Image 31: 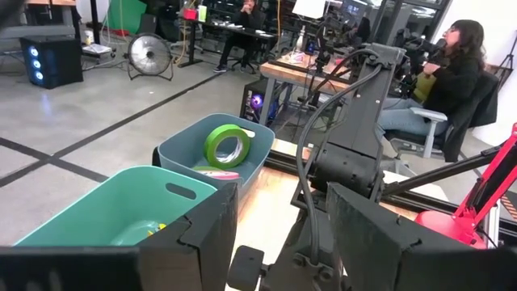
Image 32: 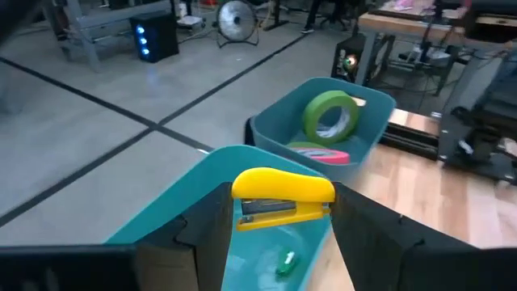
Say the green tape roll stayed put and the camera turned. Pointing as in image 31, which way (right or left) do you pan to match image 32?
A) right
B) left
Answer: B
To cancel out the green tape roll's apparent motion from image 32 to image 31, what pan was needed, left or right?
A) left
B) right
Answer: A
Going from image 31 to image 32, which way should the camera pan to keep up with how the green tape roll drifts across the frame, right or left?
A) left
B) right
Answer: B
